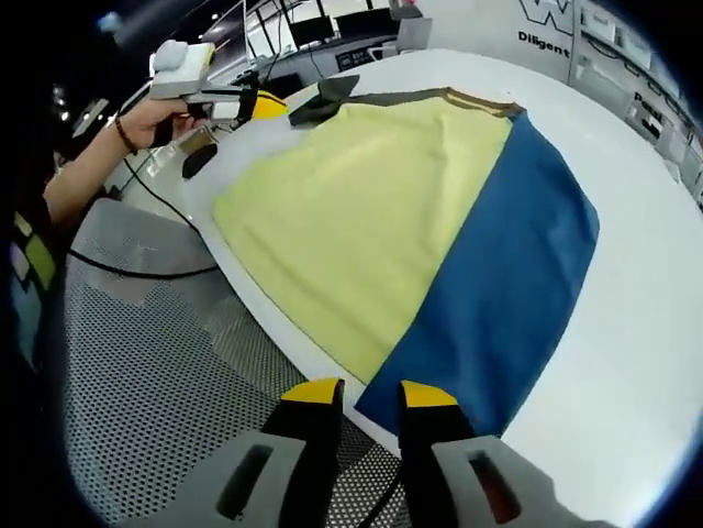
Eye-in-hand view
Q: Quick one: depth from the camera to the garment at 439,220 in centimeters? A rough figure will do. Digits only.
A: 17
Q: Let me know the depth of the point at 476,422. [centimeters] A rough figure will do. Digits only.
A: 11
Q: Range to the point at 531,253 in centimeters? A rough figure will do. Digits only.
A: 15
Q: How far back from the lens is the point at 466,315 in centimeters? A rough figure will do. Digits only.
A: 14
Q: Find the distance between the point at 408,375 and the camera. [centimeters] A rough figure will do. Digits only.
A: 13
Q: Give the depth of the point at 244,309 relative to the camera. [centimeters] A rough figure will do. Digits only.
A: 19
